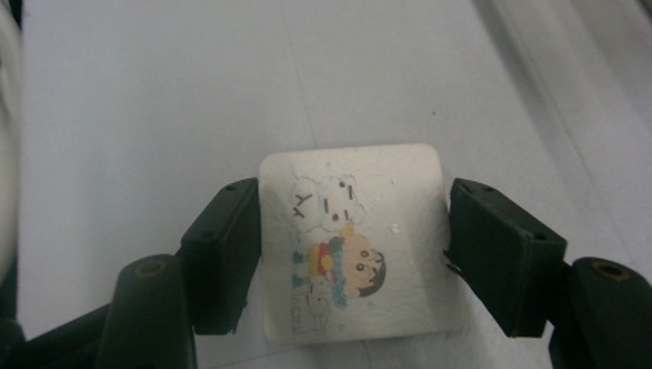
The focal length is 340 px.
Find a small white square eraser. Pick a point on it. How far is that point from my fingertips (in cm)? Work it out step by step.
Where the fingertips would meet: pixel (351, 203), depth ≈ 11.2 cm
Small white square eraser: pixel (360, 283), depth ≈ 8.5 cm
Ahead = object depth − fingertip depth = 8.5 − 11.2 = -2.7 cm
Right of the fingertips ≈ 0.0 cm
Down from the fingertips ≈ 1.9 cm
Total distance = √(ahead² + right² + down²) = √((-2.7)² + 0.0² + 1.9²) = 3.3 cm
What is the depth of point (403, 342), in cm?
10.4
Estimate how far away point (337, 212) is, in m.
0.089
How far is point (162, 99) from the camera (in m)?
0.130
